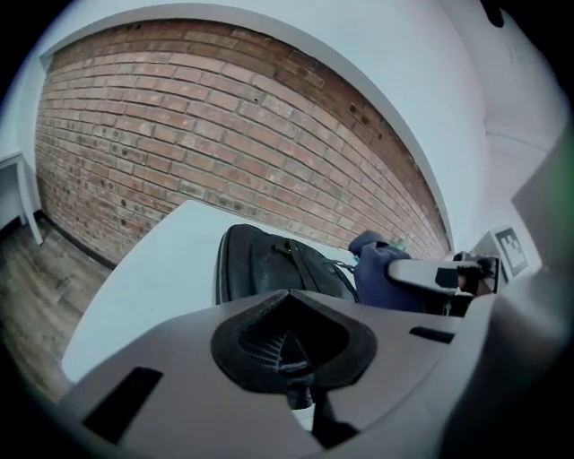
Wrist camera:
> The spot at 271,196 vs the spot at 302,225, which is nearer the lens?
The spot at 271,196.
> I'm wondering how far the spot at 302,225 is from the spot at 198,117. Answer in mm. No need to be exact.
616 millimeters.
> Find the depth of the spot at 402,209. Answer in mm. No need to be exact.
739 millimeters.
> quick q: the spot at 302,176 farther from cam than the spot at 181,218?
Yes.
